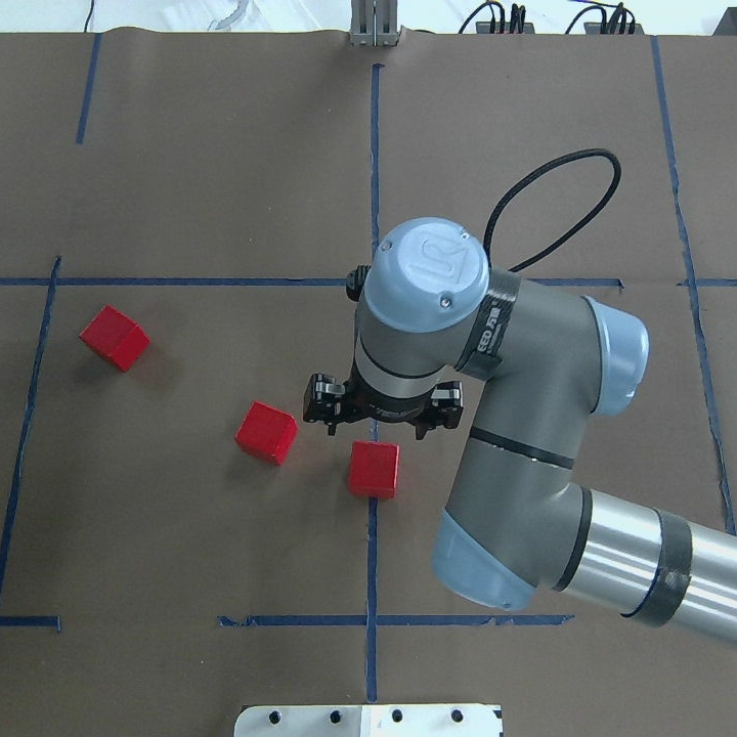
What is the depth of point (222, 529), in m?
0.79
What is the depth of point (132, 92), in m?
0.99
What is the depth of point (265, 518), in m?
0.79
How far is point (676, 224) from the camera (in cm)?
93.3
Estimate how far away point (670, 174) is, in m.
0.96
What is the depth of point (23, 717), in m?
0.72
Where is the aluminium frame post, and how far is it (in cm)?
(372, 23), 99.2 cm
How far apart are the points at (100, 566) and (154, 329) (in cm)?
28.1
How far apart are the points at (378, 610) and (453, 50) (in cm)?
76.9
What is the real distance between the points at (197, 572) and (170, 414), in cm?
18.4
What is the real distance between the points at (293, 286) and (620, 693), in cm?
58.6
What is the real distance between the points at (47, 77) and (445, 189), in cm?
58.9
